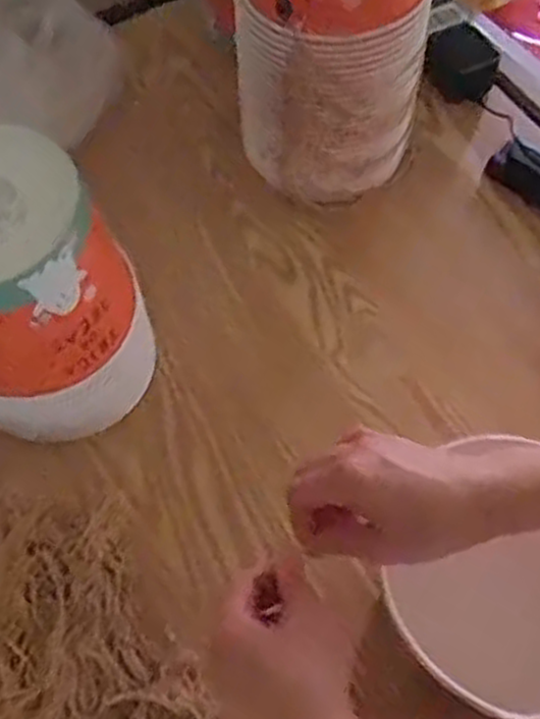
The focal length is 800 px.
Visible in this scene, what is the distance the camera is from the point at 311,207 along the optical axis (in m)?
0.763

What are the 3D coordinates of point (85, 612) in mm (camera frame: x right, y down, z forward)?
(-127, 173, 572)

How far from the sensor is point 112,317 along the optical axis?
567mm

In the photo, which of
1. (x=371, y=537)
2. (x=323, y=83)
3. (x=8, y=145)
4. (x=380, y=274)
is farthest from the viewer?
(x=380, y=274)

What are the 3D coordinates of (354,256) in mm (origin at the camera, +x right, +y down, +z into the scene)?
(79, -98, 749)

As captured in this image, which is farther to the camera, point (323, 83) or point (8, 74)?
point (8, 74)

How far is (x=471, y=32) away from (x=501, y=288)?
298mm

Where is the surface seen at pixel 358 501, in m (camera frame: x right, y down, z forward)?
(0.048, 0.076, 0.442)

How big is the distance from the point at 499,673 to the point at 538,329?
29.2cm

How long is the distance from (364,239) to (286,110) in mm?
148

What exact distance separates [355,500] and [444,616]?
19.3 centimetres

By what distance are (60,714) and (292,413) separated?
10.95 inches

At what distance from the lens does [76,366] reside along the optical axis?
58.2cm

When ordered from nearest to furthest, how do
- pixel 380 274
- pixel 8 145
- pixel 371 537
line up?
pixel 371 537, pixel 8 145, pixel 380 274

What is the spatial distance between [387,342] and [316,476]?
27.7 cm

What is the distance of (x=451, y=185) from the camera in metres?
0.786

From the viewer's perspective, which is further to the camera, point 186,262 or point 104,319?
point 186,262

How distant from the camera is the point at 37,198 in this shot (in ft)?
1.703

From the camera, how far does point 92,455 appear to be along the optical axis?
0.663m

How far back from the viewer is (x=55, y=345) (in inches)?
22.15

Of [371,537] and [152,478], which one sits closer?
[371,537]

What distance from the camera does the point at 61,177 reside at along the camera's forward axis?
526mm

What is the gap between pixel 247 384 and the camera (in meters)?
0.698
